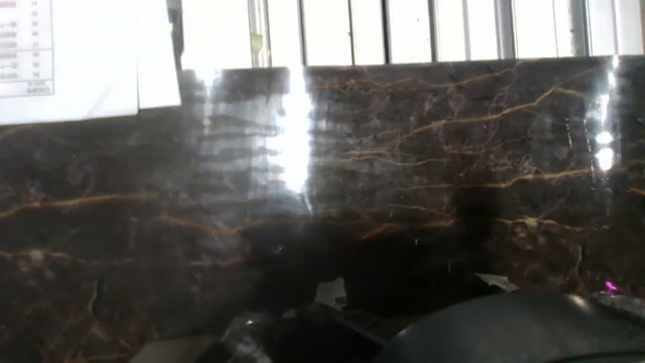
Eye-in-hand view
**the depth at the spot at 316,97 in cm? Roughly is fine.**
Around 24 cm

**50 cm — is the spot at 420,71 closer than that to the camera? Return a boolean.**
True

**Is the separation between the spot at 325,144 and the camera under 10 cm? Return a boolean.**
False

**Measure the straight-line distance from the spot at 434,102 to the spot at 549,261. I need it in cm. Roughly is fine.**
Around 11 cm

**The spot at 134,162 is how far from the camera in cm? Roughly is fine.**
Around 23 cm

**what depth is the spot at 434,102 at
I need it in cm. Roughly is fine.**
Around 25 cm

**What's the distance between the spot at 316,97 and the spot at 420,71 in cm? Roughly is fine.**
Around 6 cm

